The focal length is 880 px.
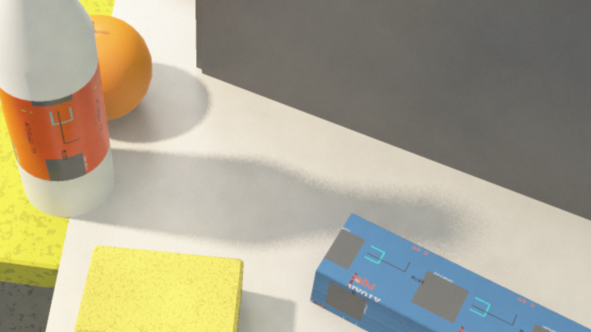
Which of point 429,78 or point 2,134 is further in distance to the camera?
point 2,134

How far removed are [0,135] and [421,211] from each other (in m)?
0.296

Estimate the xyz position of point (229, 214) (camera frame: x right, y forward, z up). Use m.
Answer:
(-0.044, 0.586, -0.032)

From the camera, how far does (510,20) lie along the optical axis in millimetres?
511

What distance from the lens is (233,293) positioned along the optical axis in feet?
1.665

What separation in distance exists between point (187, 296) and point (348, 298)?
96mm

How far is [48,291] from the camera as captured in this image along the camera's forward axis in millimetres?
1334

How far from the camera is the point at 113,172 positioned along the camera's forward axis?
1.935 ft

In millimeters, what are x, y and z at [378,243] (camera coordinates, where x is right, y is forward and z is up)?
(50, 535, -47)

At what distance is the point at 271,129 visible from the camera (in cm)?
63.4

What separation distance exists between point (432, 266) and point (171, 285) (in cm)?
15.5

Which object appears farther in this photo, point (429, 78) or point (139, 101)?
point (139, 101)

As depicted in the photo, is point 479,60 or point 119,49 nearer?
point 479,60

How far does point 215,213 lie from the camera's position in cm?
58.6

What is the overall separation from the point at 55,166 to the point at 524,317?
291 mm

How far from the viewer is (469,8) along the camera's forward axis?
20.34 inches

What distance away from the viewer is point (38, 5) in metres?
0.446
